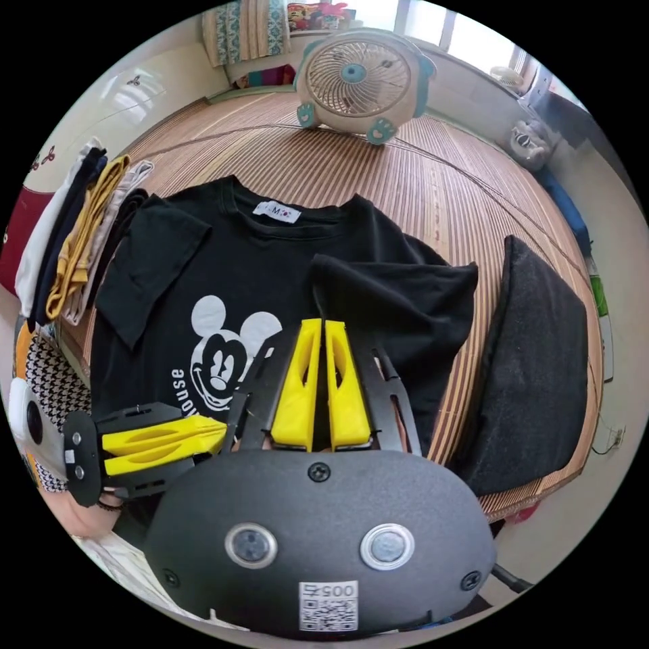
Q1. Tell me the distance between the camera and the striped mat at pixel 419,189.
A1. Approx. 0.278m.

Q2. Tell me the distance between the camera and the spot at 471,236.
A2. Approx. 0.252m.

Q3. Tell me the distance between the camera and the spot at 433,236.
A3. Approx. 0.249m.

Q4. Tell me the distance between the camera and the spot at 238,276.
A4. Approx. 0.227m.

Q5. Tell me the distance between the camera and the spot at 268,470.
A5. Approx. 0.046m.

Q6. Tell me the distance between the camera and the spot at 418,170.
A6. Approx. 0.299m.

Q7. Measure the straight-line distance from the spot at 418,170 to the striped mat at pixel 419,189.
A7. Approx. 0.090m.

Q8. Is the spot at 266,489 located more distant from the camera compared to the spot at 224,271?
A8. No.

